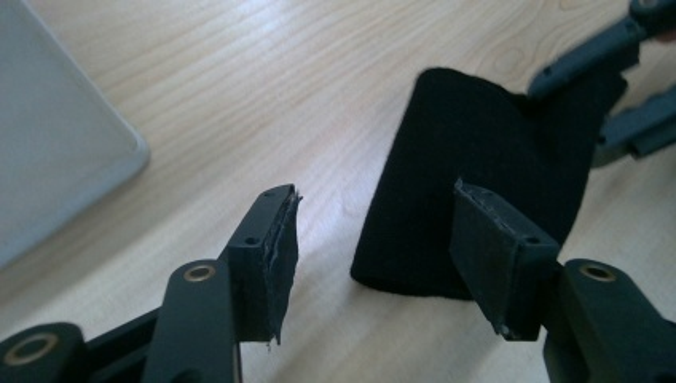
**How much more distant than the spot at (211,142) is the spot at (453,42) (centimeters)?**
About 3.9 cm

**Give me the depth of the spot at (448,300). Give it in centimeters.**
About 13.2 cm

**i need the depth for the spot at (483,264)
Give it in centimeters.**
About 7.8 cm

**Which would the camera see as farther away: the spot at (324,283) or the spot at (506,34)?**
The spot at (506,34)

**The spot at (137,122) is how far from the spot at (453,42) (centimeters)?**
About 16.9 cm

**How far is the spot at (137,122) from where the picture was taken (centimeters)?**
About 15.7 cm

